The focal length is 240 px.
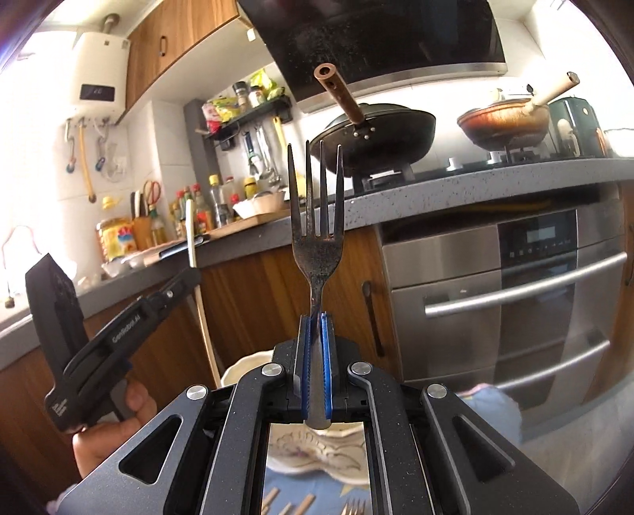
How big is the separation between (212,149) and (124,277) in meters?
0.879

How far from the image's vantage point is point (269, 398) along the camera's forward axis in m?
0.070

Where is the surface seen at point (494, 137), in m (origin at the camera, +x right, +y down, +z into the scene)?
(0.466, -0.327, 0.454)

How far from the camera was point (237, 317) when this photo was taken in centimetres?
52.3

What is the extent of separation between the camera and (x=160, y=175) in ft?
2.712

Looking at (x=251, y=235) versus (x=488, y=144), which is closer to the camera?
(x=251, y=235)

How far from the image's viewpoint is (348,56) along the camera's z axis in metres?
0.633

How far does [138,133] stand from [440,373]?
4.726 feet

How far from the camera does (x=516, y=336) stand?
1.110ft

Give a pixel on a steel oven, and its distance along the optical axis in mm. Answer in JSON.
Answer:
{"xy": [515, 293], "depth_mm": 286}

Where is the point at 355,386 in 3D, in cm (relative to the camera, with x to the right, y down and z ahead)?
(1.3, 4.3, 7.6)

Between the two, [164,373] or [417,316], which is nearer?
[417,316]

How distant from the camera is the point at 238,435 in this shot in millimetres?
50

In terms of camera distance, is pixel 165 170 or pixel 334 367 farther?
pixel 165 170

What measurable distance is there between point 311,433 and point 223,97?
119.0 centimetres

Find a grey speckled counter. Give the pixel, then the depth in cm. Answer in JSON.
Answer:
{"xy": [455, 185], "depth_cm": 29.3}

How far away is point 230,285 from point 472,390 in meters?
0.495

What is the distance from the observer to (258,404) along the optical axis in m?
0.062

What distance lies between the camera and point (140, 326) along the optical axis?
11.5 cm
